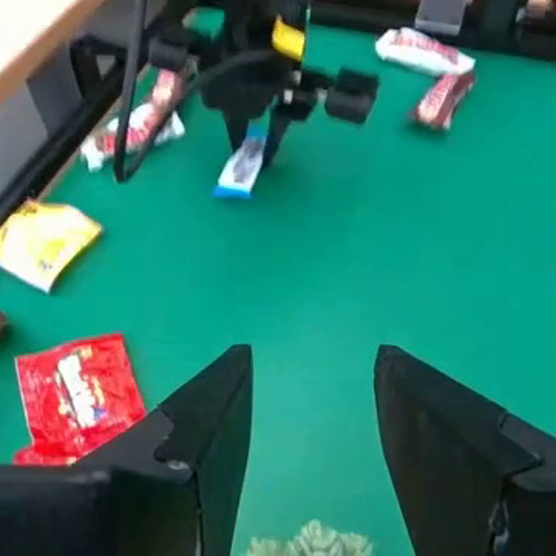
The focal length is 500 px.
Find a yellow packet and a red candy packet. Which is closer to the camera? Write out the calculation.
Yellow packet: pixel (48, 232), depth ≈ 40.0 cm
Red candy packet: pixel (82, 400), depth ≈ 32.3 cm
Comparison: 32.3 < 40.0
Answer: red candy packet
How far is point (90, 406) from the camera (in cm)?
32.1
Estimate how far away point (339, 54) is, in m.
0.561
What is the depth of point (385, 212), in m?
0.422
